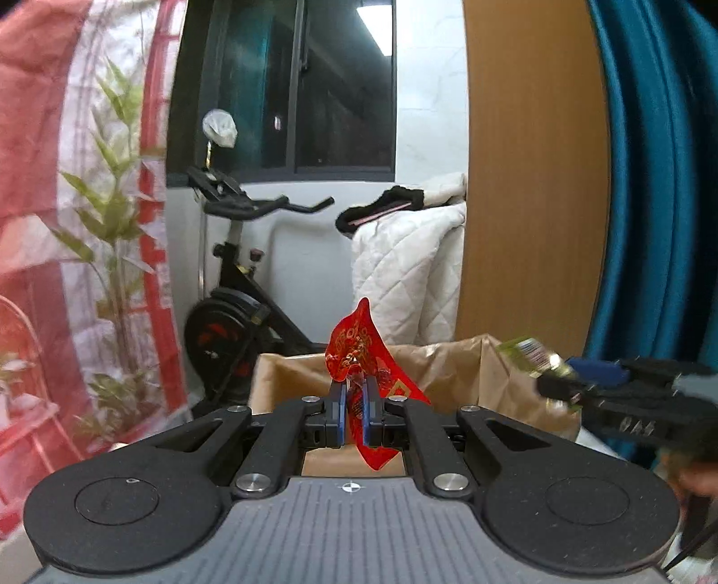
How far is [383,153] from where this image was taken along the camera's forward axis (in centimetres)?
134.4

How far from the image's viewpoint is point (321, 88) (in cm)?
134.6

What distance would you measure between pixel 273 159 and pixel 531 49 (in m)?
1.29

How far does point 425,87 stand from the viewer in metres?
1.09

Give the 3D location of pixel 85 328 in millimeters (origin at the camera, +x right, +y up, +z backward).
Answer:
(-718, -64, -691)

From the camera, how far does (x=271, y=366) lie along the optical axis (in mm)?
386

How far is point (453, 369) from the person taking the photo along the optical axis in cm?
43.3

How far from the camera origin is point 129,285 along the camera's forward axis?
32.83 inches

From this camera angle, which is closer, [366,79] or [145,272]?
[145,272]

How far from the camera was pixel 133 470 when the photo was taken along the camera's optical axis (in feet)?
0.18

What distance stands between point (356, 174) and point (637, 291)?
112.9cm

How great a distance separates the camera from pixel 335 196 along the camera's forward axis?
4.299 ft

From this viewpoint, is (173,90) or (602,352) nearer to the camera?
(602,352)

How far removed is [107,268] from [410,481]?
0.99 m

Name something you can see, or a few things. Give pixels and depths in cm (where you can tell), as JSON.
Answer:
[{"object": "white quilted blanket", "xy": [413, 278], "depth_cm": 82.5}, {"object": "gold pouch", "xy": [534, 355]}, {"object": "wooden panel", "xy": [534, 180], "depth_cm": 57.1}, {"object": "blue curtain", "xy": [660, 180]}, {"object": "small red snack packet", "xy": [359, 355], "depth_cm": 14.3}, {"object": "brown cardboard box", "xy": [453, 363], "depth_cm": 43.2}]

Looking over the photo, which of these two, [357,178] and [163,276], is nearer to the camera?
[163,276]

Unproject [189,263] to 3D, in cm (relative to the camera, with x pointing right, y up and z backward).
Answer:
(-78.4, 19.3, -147.5)

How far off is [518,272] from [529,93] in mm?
380
